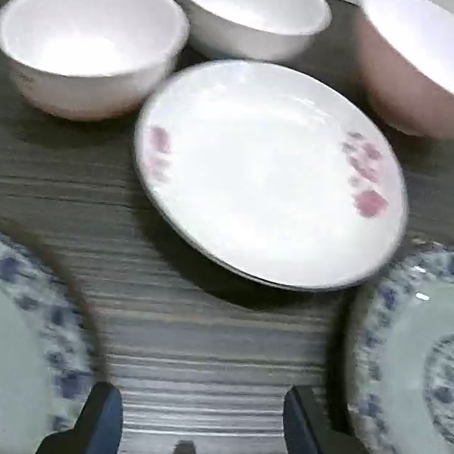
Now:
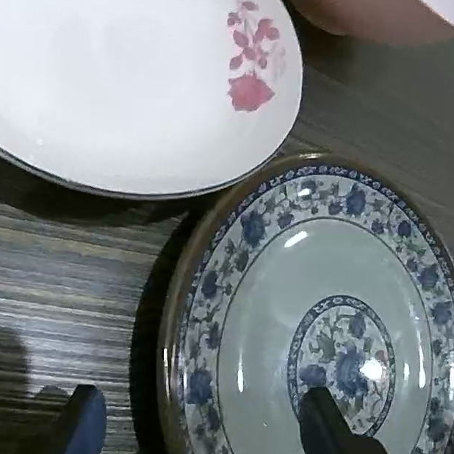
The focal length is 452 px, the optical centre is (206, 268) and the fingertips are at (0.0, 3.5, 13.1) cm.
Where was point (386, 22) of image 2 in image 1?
[451, 124]
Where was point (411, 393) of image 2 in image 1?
out of view
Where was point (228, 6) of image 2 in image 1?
[340, 138]
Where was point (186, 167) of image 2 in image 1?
[341, 264]
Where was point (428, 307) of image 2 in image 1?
out of view
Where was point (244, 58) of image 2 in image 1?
[360, 177]
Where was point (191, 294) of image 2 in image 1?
[357, 346]
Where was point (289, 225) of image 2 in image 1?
[411, 292]
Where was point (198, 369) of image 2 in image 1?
[369, 395]
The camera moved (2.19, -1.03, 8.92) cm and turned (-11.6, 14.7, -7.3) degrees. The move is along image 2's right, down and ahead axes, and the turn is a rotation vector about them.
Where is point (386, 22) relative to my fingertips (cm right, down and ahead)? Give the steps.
Same point in image 1: (451, 124)
Lens distortion: too large to triangulate
Estimated depth: about 20.2 cm
Right of the camera: about 9.6 cm
Down from the camera: about -13.2 cm
Offset = (right, down, depth) - fingertips = (9.6, -13.2, 20.2) - (0.0, 3.5, 13.1) = (9.6, -16.7, 7.1) cm
Between the fingers? no
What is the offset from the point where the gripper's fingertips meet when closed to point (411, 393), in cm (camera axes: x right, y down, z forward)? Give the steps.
Same point in image 1: out of view, so can't triangulate
Estimated depth: about 22.1 cm
Right of the camera: about 11.1 cm
Down from the camera: about 6.8 cm
Offset = (right, down, depth) - fingertips = (11.1, 6.8, 22.1) - (0.0, 3.5, 13.1) = (11.1, 3.3, 9.0) cm
Between the fingers? no
